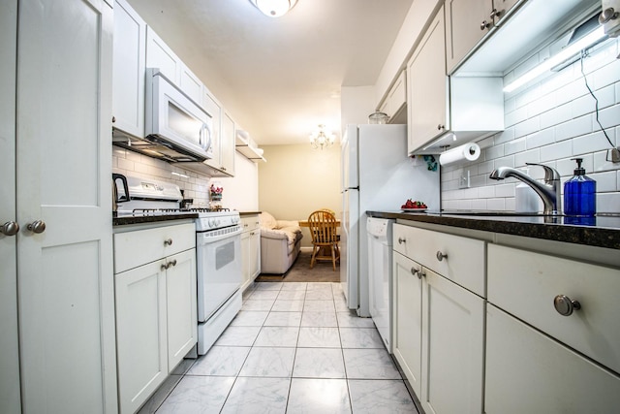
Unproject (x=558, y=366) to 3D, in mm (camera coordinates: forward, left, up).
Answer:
(431, -448, -286)

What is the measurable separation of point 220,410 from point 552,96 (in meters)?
2.08

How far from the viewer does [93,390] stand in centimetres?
81

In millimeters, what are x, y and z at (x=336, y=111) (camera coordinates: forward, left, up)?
(3697, -412, 1467)

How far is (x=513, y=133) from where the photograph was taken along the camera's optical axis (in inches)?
50.1

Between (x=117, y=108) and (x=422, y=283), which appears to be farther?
(x=117, y=108)

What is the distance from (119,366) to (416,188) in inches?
85.4

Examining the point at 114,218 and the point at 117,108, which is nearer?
the point at 114,218

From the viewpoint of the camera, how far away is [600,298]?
366 millimetres

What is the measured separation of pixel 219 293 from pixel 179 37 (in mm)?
2132

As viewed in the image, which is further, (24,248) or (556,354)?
(24,248)

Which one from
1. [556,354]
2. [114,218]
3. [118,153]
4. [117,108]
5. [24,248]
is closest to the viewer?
[556,354]

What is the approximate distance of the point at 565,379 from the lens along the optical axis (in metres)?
0.42

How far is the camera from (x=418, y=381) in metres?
1.01

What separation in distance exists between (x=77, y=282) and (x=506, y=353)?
1.22m

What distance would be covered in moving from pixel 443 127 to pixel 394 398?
4.79 feet

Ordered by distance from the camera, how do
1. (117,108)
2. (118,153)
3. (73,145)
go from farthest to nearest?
(118,153), (117,108), (73,145)

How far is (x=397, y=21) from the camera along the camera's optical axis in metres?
1.88

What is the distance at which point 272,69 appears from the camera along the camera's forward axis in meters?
2.53

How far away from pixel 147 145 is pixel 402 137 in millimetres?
2016

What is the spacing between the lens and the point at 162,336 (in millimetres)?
1165

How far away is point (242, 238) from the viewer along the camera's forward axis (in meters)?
2.70

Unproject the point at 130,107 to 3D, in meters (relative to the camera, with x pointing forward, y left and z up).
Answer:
(1.38, 1.04, 0.58)
